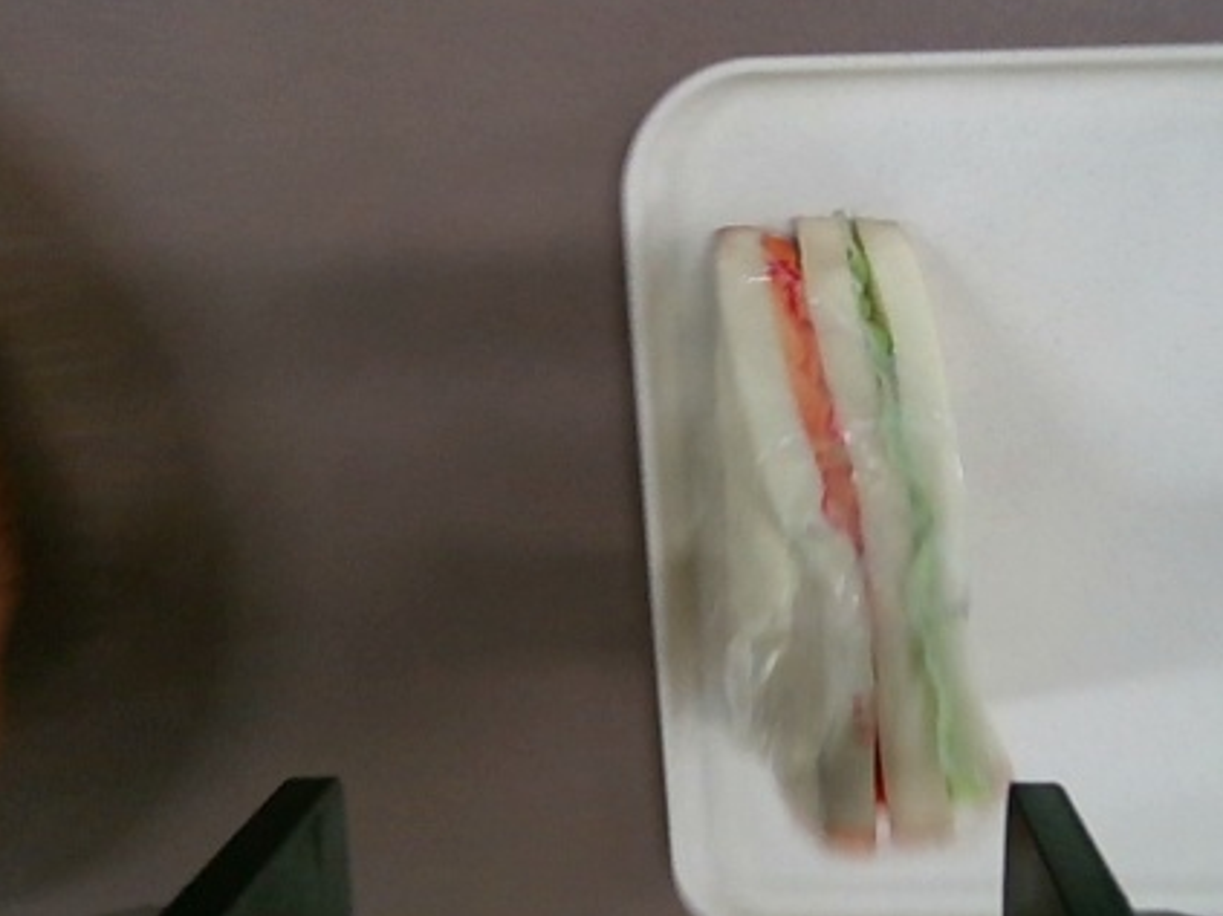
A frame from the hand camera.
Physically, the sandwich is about 6 in in length.
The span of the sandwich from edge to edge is 2 in.
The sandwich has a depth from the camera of 10 in.
